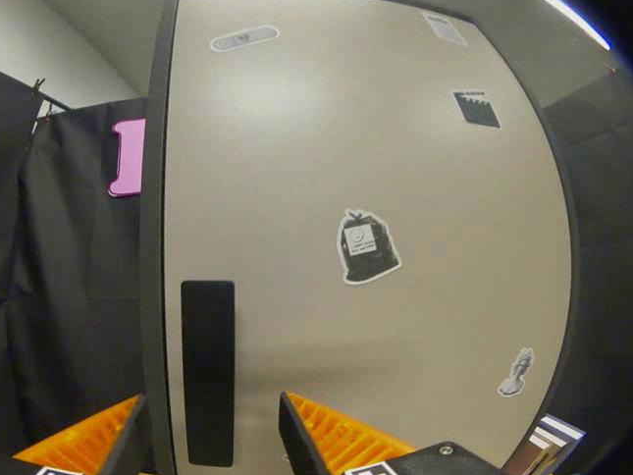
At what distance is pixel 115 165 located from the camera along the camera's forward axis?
2.940 feet

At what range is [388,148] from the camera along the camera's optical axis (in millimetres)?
206

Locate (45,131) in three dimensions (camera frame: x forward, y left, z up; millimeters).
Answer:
(873, 1012, 529)

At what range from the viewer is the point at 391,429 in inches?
6.79

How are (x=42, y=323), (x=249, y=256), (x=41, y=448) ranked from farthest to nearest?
(x=42, y=323) > (x=249, y=256) > (x=41, y=448)

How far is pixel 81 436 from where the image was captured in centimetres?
7.2

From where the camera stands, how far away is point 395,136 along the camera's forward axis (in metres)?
0.208

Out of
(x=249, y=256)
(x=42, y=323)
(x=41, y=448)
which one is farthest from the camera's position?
(x=42, y=323)

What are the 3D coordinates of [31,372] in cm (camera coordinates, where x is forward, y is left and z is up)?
(67.4, 92.8, -53.2)

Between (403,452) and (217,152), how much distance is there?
0.207 m

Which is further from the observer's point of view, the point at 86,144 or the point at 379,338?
the point at 86,144

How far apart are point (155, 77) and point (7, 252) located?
3.582 ft

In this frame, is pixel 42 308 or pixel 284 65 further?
pixel 42 308

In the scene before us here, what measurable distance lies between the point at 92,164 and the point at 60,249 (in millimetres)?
362

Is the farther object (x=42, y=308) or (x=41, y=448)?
(x=42, y=308)

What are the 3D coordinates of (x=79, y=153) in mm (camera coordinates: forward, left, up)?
(880, 808, 374)

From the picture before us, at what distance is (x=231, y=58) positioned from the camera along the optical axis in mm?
207

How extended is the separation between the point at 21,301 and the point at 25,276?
10.9cm

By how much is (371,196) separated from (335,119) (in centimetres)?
6.5

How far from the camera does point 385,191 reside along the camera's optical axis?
200 mm

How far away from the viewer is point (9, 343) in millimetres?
654

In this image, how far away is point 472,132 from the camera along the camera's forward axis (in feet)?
0.717

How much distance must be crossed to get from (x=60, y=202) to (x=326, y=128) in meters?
1.069
